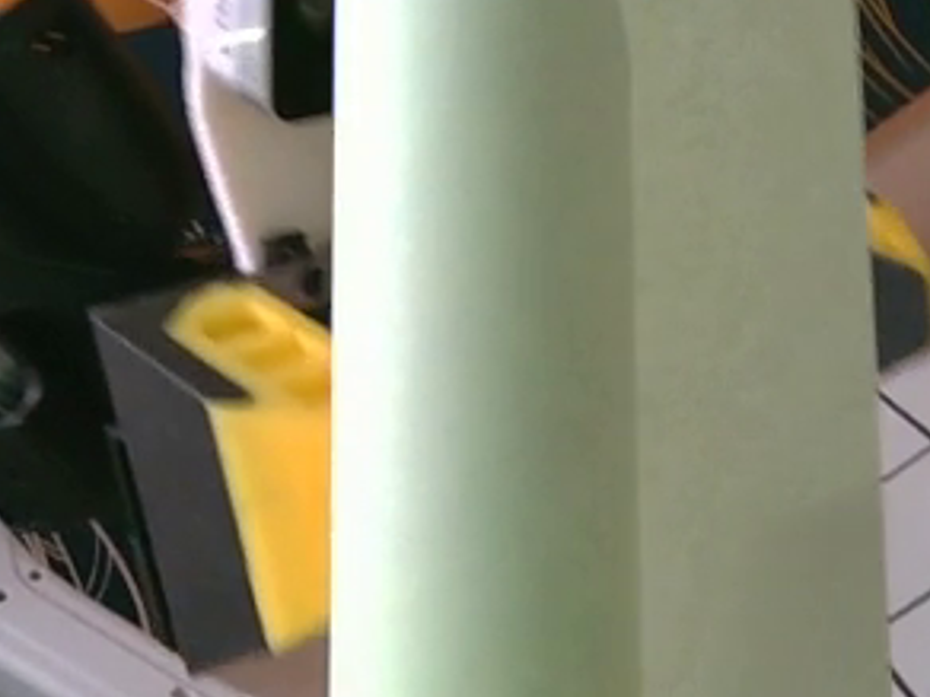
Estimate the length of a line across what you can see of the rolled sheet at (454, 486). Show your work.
Real size ≈ 1.6 cm
Opposite edges: (332, 486), (635, 486)
Apparent size = 635 - 332 = 303 px
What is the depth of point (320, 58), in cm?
22.1
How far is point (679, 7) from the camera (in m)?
0.111
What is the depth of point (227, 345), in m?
0.182
